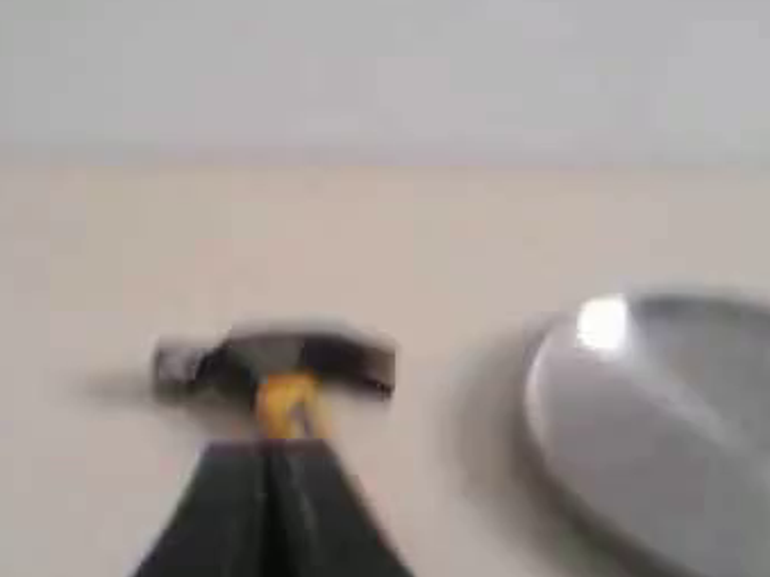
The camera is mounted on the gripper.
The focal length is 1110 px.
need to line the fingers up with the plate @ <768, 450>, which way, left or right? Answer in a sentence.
Measured against the claw, the plate @ <768, 450> lies right.

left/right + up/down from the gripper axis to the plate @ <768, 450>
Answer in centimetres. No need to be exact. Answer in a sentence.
The sideways and vertical offset from the gripper's axis to the plate @ <768, 450> is 21 cm right and 19 cm down.

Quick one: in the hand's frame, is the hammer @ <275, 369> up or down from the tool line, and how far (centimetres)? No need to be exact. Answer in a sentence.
The gripper's vertical error to the hammer @ <275, 369>, expressed in its own frame, is 16 cm down.

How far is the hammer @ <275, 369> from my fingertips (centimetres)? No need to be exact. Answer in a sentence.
The separation between the fingertips and the hammer @ <275, 369> measures 37 cm.

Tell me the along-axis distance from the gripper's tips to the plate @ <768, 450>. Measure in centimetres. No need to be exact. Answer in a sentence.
The approach depth from the fingertips to the plate @ <768, 450> is about 32 cm.

